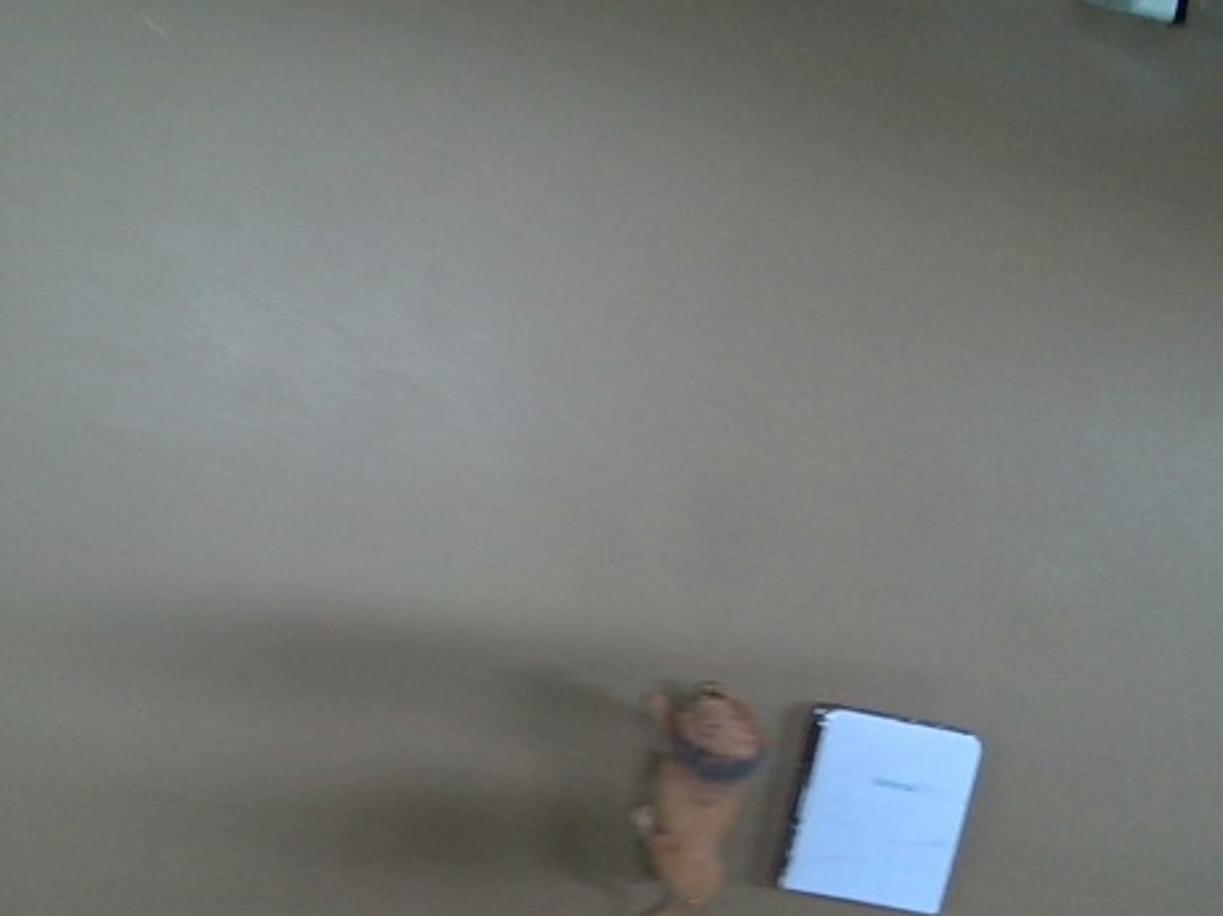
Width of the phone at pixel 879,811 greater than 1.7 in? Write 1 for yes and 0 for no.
1
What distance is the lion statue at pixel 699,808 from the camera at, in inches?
16.2 in
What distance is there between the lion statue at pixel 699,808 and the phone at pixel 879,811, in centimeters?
10.4 cm
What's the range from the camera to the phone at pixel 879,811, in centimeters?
46.0 cm
